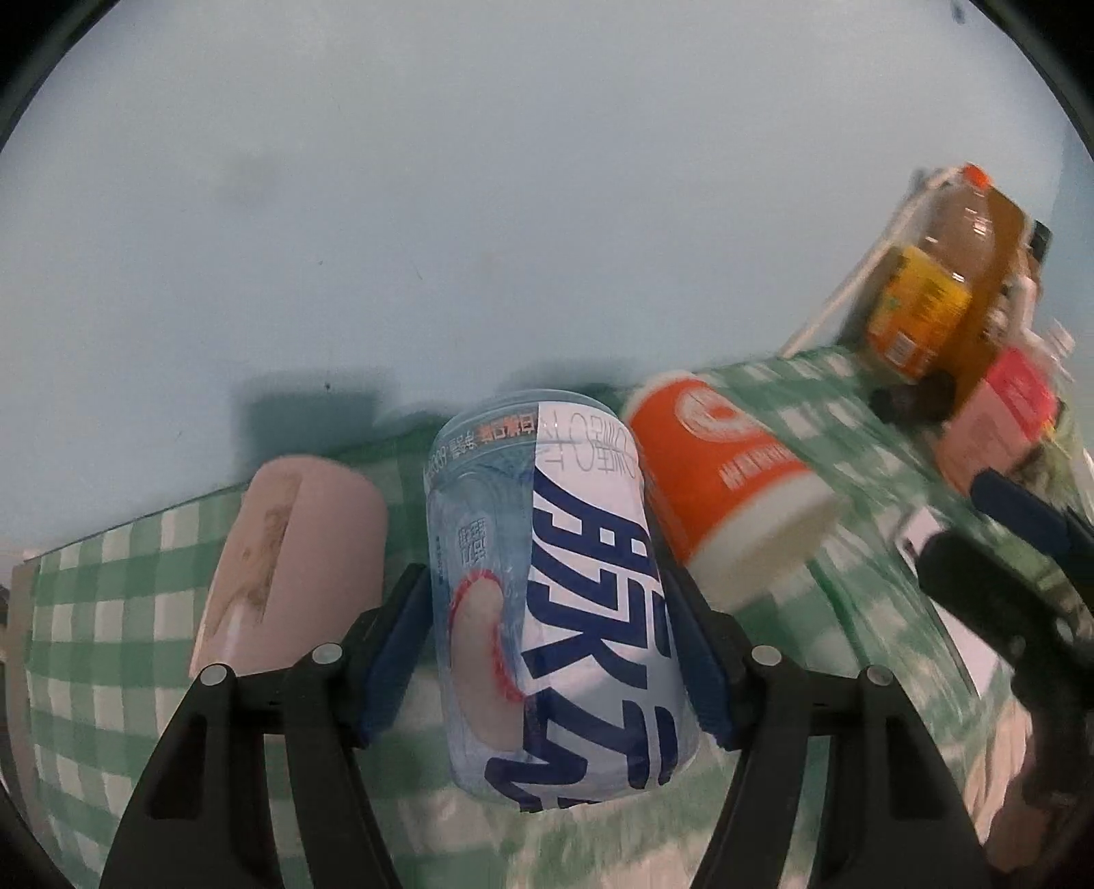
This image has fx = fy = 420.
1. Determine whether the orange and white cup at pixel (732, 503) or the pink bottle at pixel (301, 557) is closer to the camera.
pink bottle
